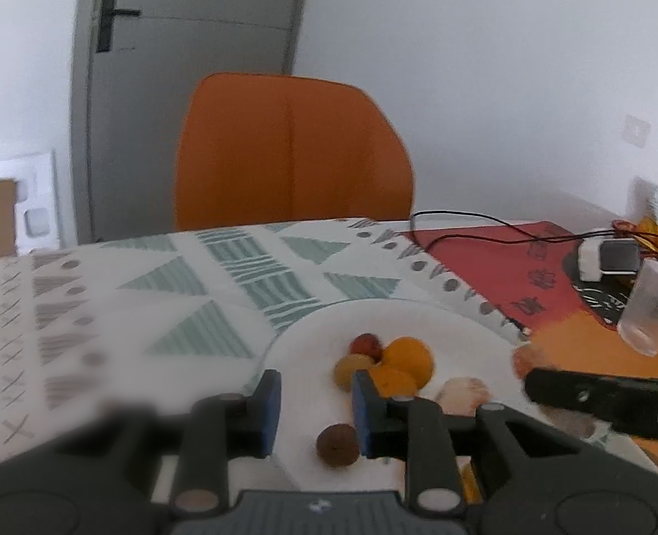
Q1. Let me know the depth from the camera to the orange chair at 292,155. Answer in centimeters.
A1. 74.8

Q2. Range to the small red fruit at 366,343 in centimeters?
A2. 28.5

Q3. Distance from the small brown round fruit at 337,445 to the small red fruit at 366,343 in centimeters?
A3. 8.7

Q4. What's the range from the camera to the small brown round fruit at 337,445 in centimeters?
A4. 21.4

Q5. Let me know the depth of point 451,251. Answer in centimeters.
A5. 53.6

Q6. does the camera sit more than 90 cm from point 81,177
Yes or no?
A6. yes

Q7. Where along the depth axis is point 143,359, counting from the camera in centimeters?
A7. 25.9

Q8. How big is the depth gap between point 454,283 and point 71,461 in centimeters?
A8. 35.2

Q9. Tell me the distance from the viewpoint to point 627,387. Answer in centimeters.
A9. 12.7

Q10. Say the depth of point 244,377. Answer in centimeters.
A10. 26.7

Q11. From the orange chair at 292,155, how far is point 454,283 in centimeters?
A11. 44.8

